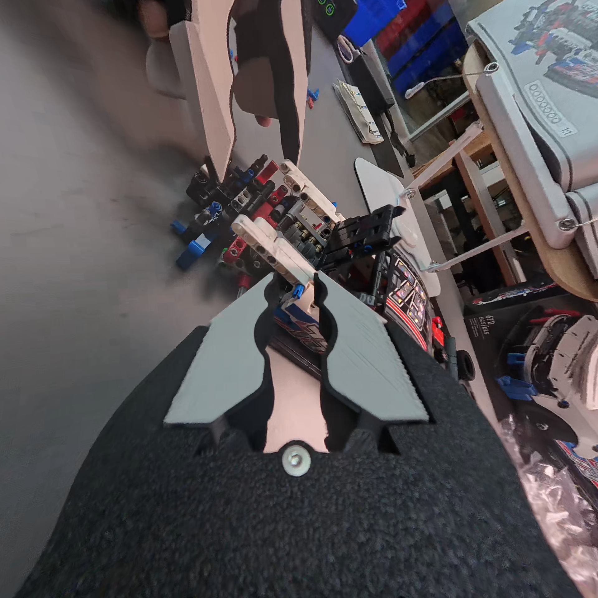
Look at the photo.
> Estimate depth: point (104, 6). I need it in cm. Tell me briefly.
17.0 centimeters or so.
> Estimate depth: point (481, 309). I need it in cm. Tell me briefly.
47.3 centimeters or so.
> Estimate depth: point (478, 273). I need it in cm. Tell me briefly.
177.3 centimeters or so.
